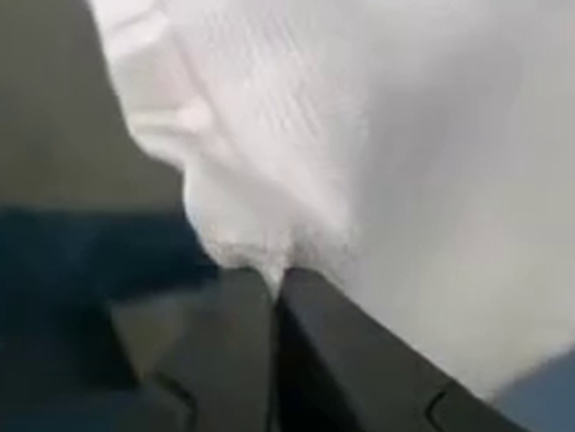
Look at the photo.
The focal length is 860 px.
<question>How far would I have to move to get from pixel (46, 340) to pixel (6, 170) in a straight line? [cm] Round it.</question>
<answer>119 cm</answer>
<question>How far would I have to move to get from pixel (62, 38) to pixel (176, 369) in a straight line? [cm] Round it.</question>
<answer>195 cm</answer>
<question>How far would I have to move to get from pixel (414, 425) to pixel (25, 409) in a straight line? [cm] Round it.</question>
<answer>88 cm</answer>
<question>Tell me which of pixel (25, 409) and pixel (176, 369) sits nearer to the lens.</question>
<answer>pixel (176, 369)</answer>
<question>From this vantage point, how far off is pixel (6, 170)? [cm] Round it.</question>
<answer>212 cm</answer>
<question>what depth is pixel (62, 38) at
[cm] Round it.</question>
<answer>191 cm</answer>
